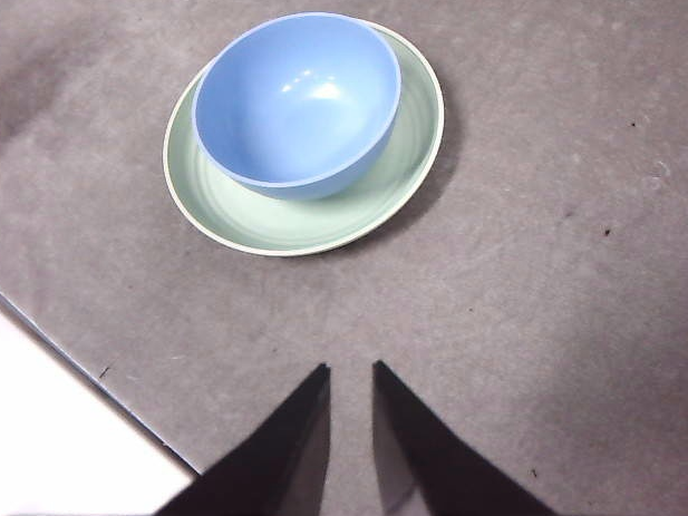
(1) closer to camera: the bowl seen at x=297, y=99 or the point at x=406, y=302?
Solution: Closer: the point at x=406, y=302
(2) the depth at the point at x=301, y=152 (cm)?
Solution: 36.6 centimeters, roughly.
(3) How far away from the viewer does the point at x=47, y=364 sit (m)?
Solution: I'd estimate 0.343 meters.
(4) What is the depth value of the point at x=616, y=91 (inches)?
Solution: 13.7 inches.
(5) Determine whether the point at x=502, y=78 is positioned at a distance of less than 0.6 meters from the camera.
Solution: yes
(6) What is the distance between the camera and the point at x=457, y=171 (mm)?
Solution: About 344 millimeters.
